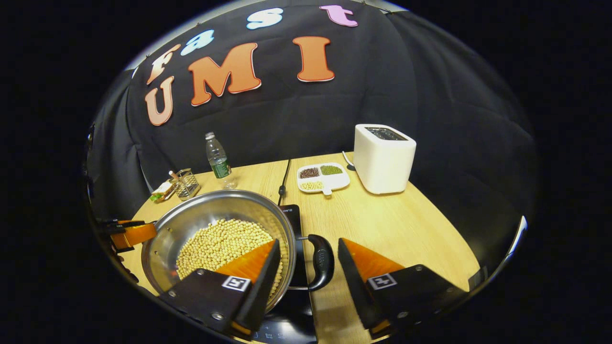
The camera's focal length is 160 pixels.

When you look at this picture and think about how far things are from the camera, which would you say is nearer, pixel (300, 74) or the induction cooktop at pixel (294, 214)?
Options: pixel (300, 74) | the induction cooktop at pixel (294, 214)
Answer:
the induction cooktop at pixel (294, 214)
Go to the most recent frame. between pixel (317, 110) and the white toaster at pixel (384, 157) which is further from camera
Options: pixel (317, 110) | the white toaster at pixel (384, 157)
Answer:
pixel (317, 110)
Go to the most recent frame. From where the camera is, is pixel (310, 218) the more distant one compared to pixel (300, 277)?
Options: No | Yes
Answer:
Yes
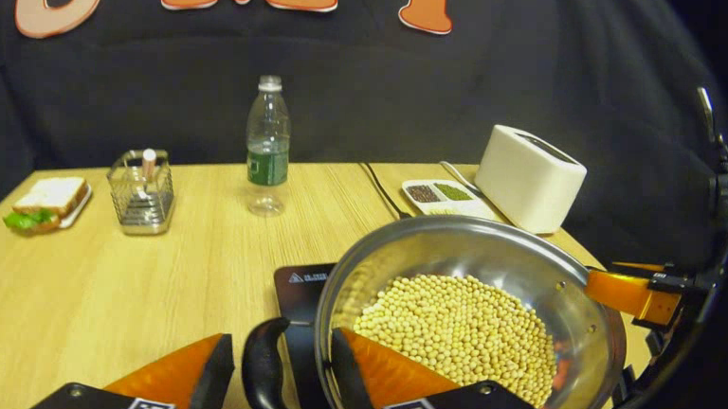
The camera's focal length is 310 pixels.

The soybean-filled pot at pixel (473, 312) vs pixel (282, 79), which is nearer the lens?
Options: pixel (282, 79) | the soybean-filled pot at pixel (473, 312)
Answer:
the soybean-filled pot at pixel (473, 312)
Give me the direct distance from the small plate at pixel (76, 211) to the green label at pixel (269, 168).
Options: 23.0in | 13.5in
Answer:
13.5in
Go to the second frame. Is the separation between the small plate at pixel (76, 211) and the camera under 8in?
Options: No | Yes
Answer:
No
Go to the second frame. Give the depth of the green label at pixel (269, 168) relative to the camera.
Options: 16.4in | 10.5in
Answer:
16.4in
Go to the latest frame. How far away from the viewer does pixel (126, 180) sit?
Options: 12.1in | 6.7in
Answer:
12.1in
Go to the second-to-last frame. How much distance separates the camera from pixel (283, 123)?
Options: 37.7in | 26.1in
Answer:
26.1in
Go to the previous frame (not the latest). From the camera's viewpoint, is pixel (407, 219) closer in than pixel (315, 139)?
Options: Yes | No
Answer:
Yes
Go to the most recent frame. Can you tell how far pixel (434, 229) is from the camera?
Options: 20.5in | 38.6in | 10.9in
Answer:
10.9in
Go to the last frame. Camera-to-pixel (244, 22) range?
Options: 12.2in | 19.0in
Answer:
19.0in
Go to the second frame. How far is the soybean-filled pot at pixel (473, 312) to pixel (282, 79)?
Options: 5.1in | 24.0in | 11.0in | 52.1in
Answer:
24.0in
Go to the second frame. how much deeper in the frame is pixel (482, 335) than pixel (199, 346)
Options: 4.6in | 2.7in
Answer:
4.6in
